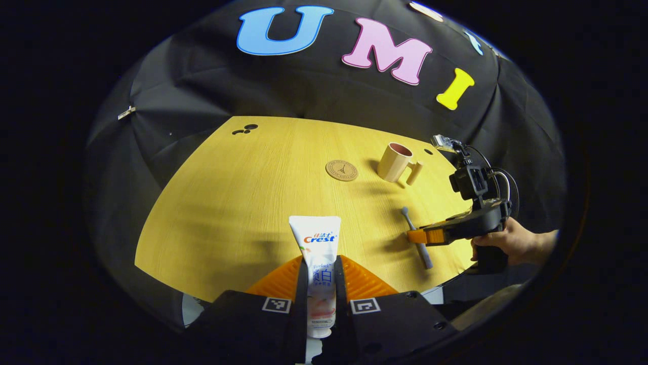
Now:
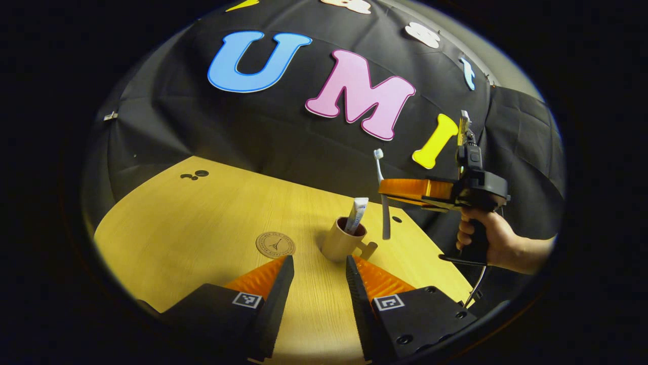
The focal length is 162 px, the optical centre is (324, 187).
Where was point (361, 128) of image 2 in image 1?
[391, 75]
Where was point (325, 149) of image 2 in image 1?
[362, 93]
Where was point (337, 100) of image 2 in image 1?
[369, 55]
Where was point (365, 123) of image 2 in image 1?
[394, 72]
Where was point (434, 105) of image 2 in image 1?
[450, 61]
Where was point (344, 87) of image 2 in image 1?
[372, 45]
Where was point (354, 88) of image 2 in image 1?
[380, 46]
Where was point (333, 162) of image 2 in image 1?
[370, 104]
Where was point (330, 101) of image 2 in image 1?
[363, 55]
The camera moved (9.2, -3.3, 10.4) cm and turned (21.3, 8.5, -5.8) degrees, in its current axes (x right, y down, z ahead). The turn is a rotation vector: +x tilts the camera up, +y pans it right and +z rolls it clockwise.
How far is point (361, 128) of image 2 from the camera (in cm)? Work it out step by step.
Match in image 1: (391, 75)
Lens distortion: too large to triangulate
Estimated depth ≈ 54.6 cm
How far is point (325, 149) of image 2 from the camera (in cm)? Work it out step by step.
Match in image 1: (362, 93)
Lens distortion: too large to triangulate
Estimated depth ≈ 59.0 cm
